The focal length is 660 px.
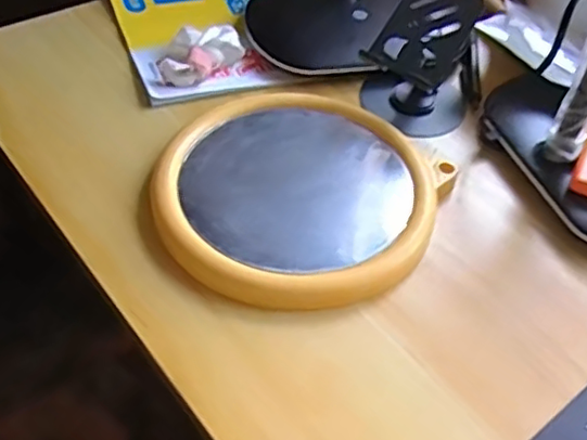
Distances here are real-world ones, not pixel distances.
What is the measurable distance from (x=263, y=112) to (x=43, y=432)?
962 mm

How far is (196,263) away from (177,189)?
0.07 m

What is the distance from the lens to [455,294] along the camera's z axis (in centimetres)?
40.8

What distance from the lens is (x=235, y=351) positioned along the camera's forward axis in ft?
1.19

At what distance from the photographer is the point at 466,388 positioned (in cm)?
36.3

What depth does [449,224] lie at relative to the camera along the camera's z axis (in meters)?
0.45

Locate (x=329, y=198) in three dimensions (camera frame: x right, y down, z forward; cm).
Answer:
(2.3, -1.4, 43.1)

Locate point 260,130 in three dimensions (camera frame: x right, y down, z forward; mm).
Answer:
(-23, -64, 478)

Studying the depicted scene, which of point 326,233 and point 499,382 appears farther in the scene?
point 326,233

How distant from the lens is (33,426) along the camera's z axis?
1.21 metres

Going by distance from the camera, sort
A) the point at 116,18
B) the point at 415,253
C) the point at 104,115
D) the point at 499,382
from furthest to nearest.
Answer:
1. the point at 116,18
2. the point at 104,115
3. the point at 415,253
4. the point at 499,382

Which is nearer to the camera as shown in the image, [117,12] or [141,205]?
[141,205]

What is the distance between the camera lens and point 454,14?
0.47 meters

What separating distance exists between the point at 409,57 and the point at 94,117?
22.9 centimetres

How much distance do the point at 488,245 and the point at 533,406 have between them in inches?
4.74

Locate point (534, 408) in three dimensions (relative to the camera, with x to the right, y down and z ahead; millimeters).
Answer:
(132, 103, 353)

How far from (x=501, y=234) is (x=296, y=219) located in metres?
0.14

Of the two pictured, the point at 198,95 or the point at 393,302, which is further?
the point at 198,95

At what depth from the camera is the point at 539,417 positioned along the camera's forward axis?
1.144ft

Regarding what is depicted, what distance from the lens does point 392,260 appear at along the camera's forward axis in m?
0.40

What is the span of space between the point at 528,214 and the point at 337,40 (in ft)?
0.70

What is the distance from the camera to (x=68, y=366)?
4.130ft

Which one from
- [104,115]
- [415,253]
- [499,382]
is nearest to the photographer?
[499,382]
